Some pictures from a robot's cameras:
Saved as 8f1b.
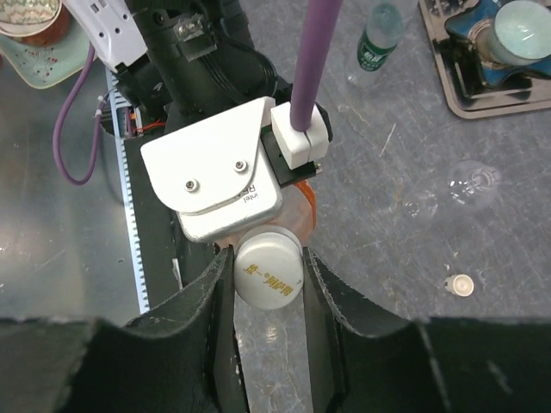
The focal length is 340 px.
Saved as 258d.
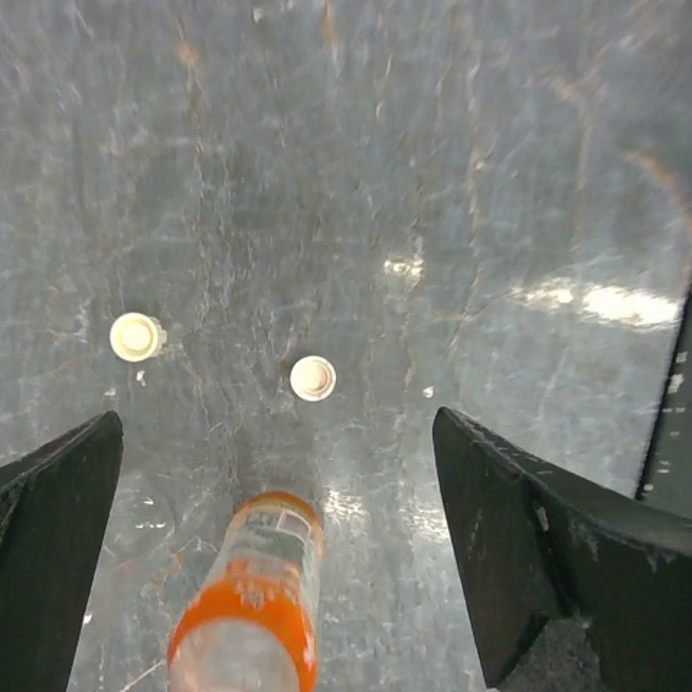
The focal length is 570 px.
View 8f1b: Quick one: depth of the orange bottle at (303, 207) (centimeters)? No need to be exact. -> Maybe 18 centimetres.
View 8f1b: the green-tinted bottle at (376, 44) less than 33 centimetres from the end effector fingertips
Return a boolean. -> false
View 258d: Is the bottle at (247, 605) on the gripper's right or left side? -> Pretty sure it's left.
